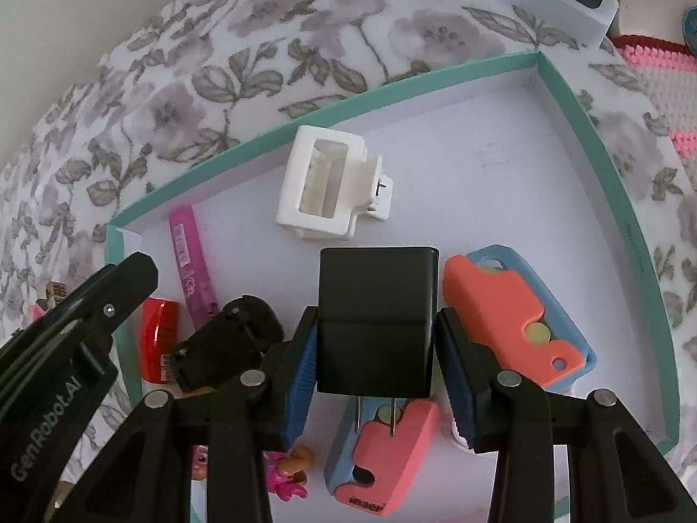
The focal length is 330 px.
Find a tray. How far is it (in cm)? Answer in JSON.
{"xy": [491, 151], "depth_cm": 16.9}
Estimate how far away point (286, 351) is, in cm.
8.9
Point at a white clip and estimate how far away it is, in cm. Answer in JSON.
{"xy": [332, 183], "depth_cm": 15.3}
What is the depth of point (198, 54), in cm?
23.1
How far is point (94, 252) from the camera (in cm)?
20.5
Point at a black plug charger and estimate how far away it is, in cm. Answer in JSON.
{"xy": [377, 295], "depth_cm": 10.6}
